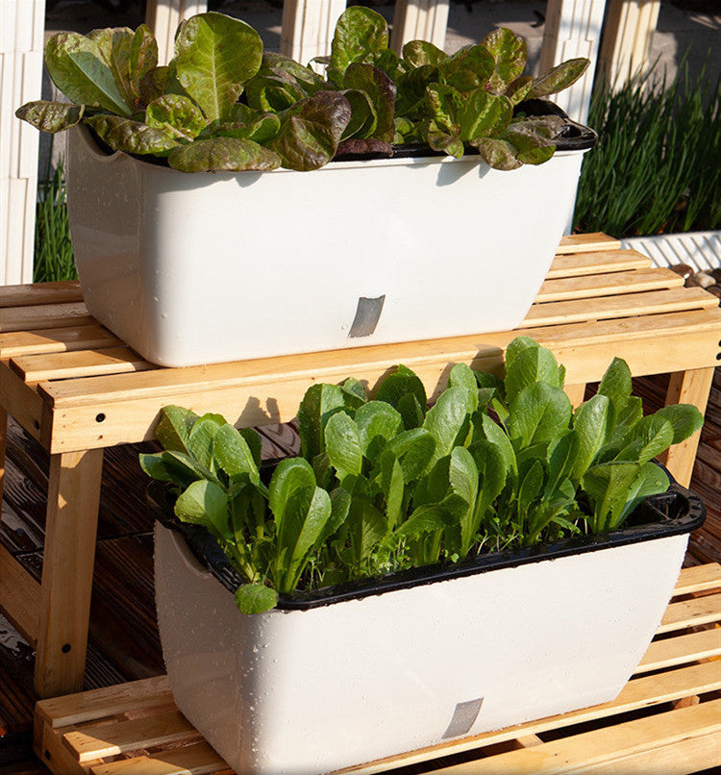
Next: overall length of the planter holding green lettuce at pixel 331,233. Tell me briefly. Best guess, 1.3ft.
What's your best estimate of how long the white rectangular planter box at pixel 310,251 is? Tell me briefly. My estimate is 1.3ft.
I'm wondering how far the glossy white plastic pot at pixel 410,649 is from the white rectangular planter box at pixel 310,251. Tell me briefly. My estimate is 1.1ft.
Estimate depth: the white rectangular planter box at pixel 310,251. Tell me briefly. Close to 5.0ft.
